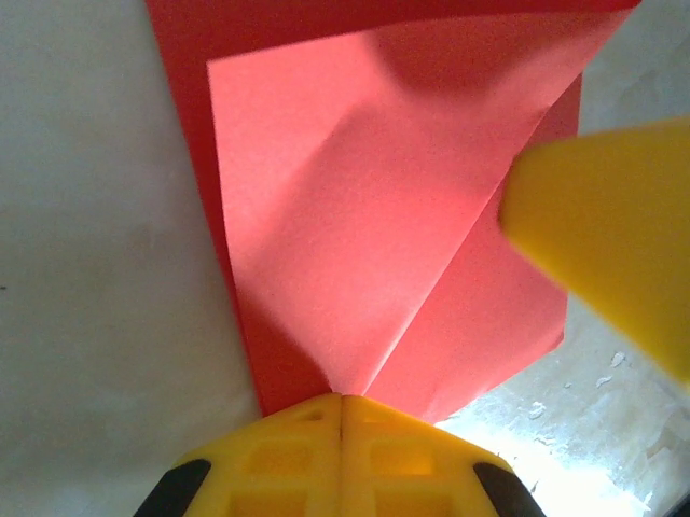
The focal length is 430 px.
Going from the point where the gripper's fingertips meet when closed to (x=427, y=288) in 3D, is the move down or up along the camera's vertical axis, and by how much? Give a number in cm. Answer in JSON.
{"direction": "up", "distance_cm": 2.8}

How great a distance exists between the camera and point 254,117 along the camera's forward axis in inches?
2.59

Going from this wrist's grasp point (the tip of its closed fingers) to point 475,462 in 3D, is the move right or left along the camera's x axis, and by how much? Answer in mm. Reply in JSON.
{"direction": "right", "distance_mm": 20}

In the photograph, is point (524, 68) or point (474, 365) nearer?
point (524, 68)

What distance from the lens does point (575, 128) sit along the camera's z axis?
10.8 centimetres

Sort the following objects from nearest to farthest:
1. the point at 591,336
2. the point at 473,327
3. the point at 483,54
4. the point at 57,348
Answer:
the point at 57,348 < the point at 483,54 < the point at 473,327 < the point at 591,336

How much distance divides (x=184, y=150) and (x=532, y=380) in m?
0.121

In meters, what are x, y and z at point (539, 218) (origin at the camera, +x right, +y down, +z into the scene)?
(0.031, -0.007, 0.065)

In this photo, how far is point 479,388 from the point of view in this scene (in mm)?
119

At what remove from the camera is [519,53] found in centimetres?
8.7

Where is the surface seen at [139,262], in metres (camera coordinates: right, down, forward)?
(-0.031, 0.000, 0.065)

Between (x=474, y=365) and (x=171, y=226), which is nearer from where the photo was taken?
(x=171, y=226)

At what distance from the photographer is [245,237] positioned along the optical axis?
7.1 cm

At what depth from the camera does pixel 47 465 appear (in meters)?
0.066

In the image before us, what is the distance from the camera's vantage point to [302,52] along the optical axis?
0.218 ft

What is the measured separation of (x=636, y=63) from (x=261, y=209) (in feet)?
0.373

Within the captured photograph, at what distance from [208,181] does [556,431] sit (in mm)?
150

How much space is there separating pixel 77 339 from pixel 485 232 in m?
0.086

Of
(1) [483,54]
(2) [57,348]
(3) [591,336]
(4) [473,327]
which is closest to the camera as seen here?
(2) [57,348]

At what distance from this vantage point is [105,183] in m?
0.060

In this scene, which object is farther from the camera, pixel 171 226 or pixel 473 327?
pixel 473 327

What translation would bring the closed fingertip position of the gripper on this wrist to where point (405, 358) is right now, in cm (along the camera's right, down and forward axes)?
(1.5, -1.2, 0.6)

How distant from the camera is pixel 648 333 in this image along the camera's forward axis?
52mm

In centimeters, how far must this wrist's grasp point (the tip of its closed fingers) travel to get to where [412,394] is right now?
2.1

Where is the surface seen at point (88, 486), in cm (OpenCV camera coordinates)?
(-4.2, 3.8, 7.1)

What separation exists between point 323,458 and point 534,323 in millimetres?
84

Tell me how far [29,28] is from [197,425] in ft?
0.215
